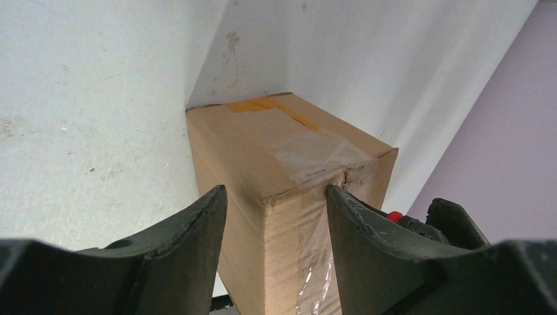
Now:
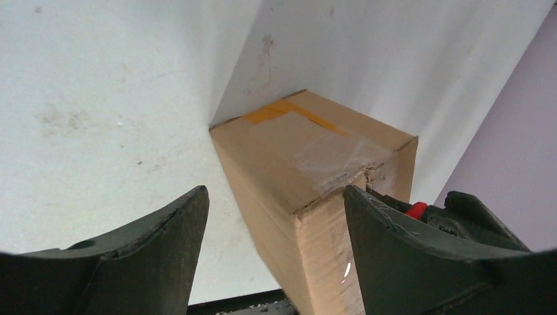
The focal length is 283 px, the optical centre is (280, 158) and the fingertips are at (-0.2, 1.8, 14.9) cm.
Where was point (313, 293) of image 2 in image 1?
[269, 298]
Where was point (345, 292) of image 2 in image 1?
[301, 305]
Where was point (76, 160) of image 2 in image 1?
[15, 169]
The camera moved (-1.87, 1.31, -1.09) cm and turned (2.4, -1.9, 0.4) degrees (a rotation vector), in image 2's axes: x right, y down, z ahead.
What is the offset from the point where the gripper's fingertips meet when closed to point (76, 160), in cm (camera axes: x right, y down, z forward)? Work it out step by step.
Same point in image 1: (15, 169)
Lens distortion: small
Without the rotation = (15, 169) rotated by (-2.4, 1.9, -0.4) degrees = (32, 182)
Disparity in x = 32 - 76 = -44 px
Pixels from centre = 32 - 280 = -248 px
Depth = (focal length * move right - pixels from centre * move ahead) / disparity = (283 * (-1.87) - (-248) * (-1.09)) / (-44) = (-529.21 - 270.32) / (-44) = -799.53 / (-44) = 18.2 cm
Right of the camera ~ -13.3 cm
Down from the camera ~ 0.1 cm
From the fingertips = (right, down, depth) - fingertips = (-13.3, 0.1, 18.2) - (-0.2, 1.8, 14.9) = (-13.1, -1.7, 3.3) cm
Is that point where the fingertips would close? no
